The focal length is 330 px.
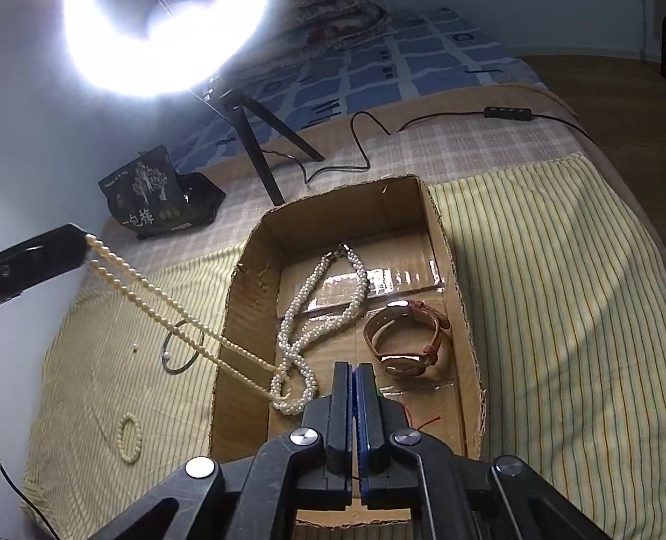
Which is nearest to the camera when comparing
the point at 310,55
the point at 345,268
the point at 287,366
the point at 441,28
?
the point at 287,366

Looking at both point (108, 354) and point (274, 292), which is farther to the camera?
point (108, 354)

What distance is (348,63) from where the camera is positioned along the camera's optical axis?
81.2 cm

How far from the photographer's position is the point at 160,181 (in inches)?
17.92

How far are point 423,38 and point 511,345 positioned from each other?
95.2 cm

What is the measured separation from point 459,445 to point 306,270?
0.219 m

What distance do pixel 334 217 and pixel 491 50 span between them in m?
0.677

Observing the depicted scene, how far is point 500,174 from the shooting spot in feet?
1.053

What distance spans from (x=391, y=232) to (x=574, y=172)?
0.219 m

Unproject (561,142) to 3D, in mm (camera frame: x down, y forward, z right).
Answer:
(-163, 318, 282)

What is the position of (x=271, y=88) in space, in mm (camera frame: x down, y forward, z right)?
(-556, 895, -190)

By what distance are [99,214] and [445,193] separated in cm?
80.3

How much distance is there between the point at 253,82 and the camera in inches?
40.65

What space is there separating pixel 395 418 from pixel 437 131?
0.423 metres

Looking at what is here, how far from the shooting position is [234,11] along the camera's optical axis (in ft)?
0.878

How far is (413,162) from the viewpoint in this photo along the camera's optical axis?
0.397 meters

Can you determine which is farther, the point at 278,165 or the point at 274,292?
the point at 278,165

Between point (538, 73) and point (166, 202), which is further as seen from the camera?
point (538, 73)

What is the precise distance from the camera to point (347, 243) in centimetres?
33.8

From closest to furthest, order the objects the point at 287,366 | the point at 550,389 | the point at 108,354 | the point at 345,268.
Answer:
the point at 550,389
the point at 287,366
the point at 345,268
the point at 108,354

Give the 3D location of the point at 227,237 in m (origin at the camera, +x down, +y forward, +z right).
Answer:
(-0.047, 0.448, -0.148)

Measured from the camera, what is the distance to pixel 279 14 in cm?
83.6

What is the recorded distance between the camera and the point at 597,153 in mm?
302
